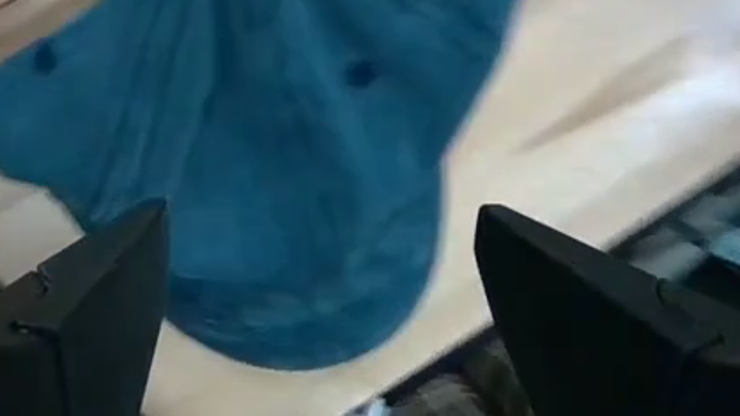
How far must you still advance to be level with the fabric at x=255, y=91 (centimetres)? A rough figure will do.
10 centimetres.

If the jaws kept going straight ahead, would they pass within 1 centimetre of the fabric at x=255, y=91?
Nope.

